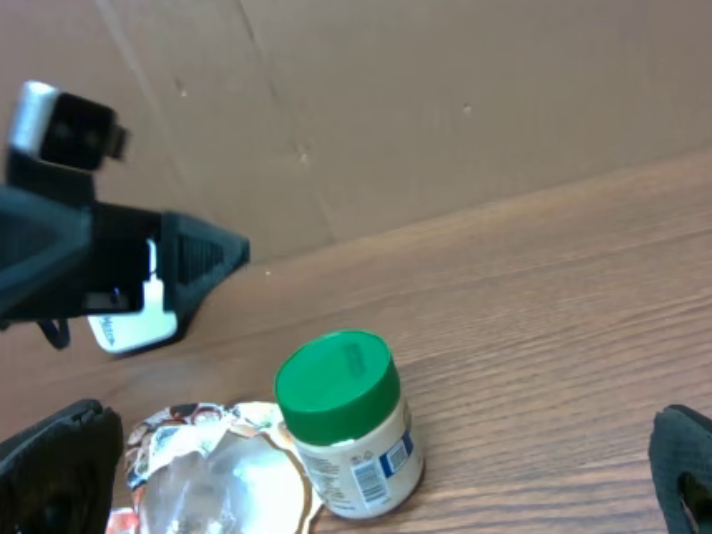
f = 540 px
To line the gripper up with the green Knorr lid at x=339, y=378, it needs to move 3.0cm left.
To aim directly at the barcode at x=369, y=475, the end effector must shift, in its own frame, down.
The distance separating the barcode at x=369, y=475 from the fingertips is 20.8cm.
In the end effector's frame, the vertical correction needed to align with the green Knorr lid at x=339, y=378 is 11.6cm down.
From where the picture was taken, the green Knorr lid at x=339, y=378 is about 28.3cm away.
